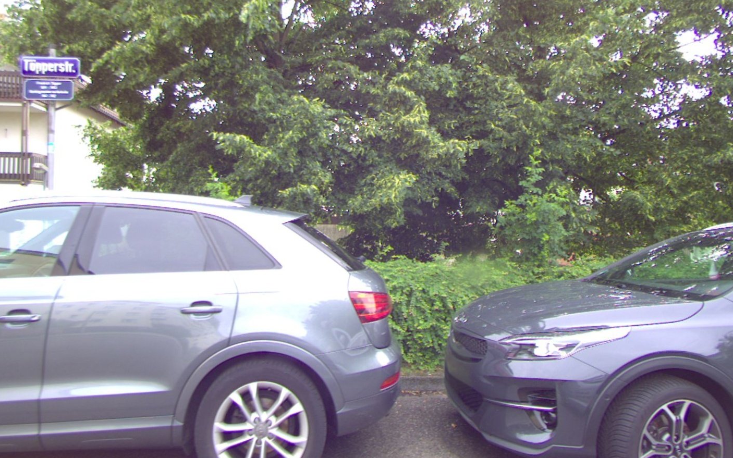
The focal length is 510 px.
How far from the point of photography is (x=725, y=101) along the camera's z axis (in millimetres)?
7296

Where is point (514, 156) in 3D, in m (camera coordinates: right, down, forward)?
(1.86, -0.89, 6.59)

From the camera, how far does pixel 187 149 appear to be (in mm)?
8219

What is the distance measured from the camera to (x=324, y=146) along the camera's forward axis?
22.9 feet

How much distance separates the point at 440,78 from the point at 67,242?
529cm

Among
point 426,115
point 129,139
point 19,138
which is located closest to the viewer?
point 426,115

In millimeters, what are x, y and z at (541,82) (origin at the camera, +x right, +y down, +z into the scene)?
(2518, -2045, 7477)

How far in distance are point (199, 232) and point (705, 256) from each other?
11.3ft

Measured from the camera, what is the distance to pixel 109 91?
24.4 feet

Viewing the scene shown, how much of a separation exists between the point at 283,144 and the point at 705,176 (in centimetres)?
574

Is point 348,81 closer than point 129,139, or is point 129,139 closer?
point 348,81

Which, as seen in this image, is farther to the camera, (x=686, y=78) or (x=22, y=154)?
(x=22, y=154)

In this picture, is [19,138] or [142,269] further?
[19,138]

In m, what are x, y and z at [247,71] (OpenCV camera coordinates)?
(-1.39, -1.78, 5.85)

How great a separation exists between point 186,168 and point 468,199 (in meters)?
4.46

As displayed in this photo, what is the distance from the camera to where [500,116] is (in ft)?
22.8

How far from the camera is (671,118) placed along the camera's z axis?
8.88 m

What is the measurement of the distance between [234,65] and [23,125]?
15731 millimetres

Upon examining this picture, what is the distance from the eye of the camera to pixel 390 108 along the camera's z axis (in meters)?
6.57

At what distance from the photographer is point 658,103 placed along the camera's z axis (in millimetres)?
8990

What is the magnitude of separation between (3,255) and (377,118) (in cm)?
420

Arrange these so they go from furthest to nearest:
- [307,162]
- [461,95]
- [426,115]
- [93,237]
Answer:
[461,95]
[426,115]
[307,162]
[93,237]

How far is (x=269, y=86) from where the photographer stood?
275 inches
